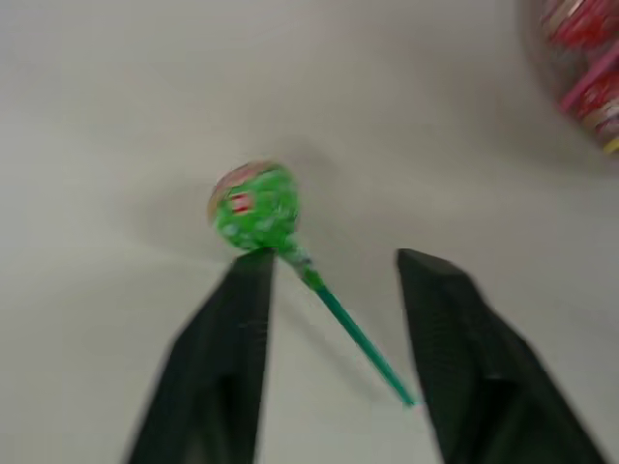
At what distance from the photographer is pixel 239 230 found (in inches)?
4.18

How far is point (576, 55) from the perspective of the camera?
14.9 cm

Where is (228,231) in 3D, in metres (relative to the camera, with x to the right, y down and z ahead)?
(-0.022, 0.000, 0.108)

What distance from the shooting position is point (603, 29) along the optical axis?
136 mm

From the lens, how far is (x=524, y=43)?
0.16m

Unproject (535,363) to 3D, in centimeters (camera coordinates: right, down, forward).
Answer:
(4.0, 2.3, 6.7)

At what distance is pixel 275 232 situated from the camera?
10.7cm

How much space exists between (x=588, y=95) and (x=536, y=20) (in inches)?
1.54

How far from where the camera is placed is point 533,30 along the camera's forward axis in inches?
6.43

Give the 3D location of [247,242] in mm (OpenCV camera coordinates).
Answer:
(-17, 3, 107)

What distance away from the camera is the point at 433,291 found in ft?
0.26

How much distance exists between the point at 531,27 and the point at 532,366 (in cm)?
15.9

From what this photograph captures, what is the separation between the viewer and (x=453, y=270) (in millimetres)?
85

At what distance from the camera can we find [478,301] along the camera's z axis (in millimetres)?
73

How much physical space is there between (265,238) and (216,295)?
3.0cm
